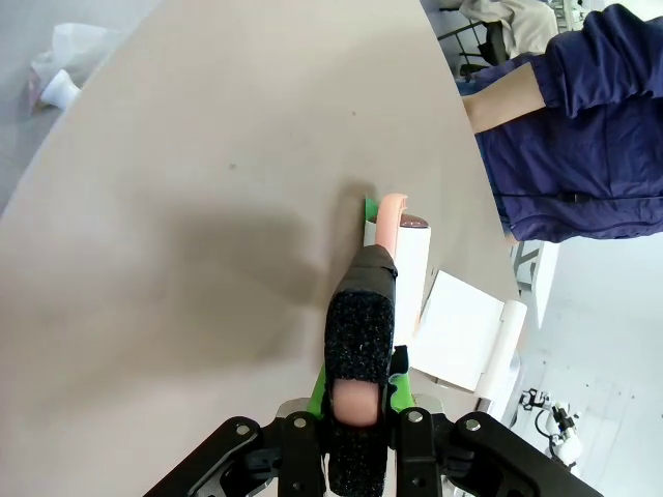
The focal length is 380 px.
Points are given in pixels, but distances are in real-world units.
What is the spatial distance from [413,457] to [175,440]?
0.123 meters

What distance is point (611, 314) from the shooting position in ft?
6.767

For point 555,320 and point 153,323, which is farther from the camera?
point 555,320

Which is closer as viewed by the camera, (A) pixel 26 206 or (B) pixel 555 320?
(A) pixel 26 206

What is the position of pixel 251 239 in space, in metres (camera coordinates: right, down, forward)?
(-0.035, -0.008, 0.178)

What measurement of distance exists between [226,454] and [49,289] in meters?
0.083

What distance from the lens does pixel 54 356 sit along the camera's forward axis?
0.108 meters

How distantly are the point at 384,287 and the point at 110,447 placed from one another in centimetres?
13.1

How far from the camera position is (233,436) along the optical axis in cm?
8.8

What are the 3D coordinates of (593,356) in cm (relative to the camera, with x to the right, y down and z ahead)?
(187.7, 69.8, 208.5)

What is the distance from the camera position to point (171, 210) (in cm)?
14.2

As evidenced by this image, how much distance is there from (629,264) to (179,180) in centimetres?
281.4

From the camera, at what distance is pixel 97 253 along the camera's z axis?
0.119 metres

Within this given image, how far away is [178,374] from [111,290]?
51 millimetres

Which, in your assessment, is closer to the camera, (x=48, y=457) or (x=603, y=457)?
(x=48, y=457)

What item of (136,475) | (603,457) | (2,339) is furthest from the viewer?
(603,457)

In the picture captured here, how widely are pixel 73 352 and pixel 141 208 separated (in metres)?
0.061

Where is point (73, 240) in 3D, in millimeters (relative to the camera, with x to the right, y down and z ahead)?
(-87, -6, 111)

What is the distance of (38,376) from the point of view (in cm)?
10.2

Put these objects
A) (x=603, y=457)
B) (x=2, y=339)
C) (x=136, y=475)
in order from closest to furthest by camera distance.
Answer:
(x=2, y=339) → (x=136, y=475) → (x=603, y=457)

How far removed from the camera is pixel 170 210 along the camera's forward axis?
0.142m

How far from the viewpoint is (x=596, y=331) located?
2.111m

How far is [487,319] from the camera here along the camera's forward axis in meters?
0.363
